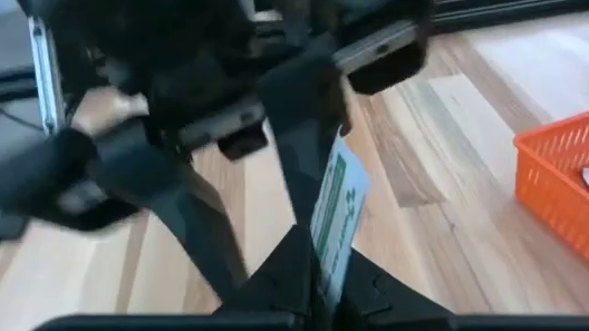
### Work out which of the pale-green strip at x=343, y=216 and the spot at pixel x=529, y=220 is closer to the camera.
The pale-green strip at x=343, y=216

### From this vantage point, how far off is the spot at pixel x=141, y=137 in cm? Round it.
Approximately 14 centimetres

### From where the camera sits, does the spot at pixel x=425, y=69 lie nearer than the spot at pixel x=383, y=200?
No

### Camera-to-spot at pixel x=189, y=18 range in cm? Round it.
Approximately 13 centimetres

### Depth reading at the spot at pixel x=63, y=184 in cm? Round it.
Approximately 14 centimetres

